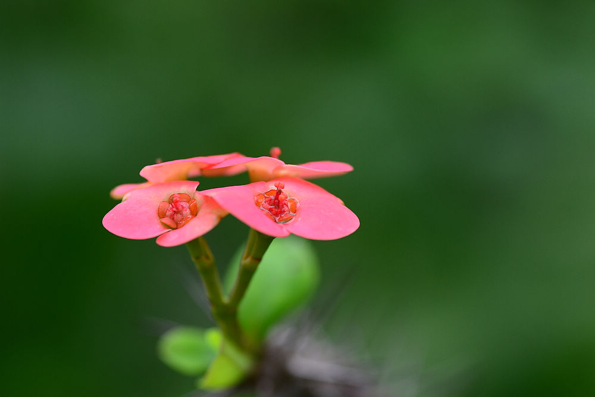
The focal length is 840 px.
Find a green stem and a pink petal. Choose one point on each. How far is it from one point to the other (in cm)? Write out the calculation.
Green stem: at (215, 290), depth ≈ 9.6 cm
Pink petal: at (183, 167), depth ≈ 9.3 cm
Gap in the image plane ≈ 1.4 cm
Depth gap = 9.6 - 9.3 = 0.3 cm
Straight-line distance = √(gap in the image plane² + depth gap²) = √(1.4² + 0.3²) = 1.4 cm
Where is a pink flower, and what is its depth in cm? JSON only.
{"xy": [288, 208], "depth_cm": 9.1}
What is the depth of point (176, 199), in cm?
9.1
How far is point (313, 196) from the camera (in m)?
0.09
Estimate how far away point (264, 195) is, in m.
0.09
